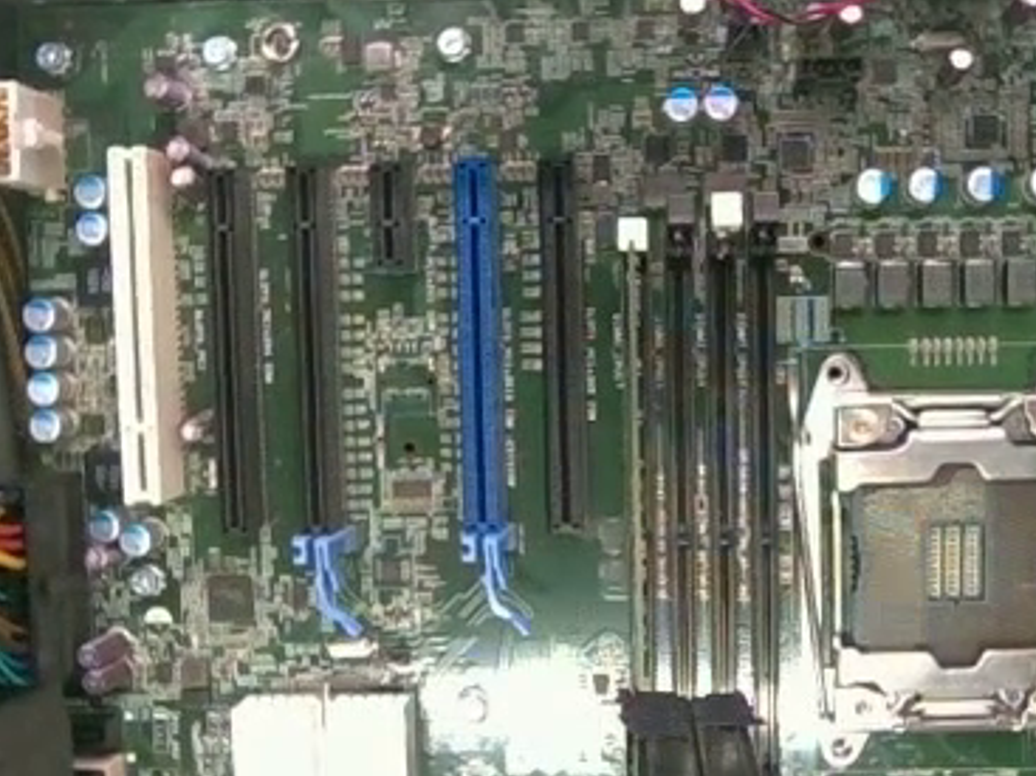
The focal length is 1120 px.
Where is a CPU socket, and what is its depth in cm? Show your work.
Pixel: (955, 514)
Opposite edges: (959, 394), (963, 730)
Span in pixels = √((963 - 959)² + (730 - 394)²) = 336 px
True span ≈ 8.4 cm
Distance from the camera = focal length · true span / span in pixels = 1120 · 8.4 / 336 = 28.0 cm
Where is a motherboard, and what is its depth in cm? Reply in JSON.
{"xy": [520, 359], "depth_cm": 27.8}
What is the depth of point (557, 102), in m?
0.274
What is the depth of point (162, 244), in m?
0.271
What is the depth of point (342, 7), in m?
0.274
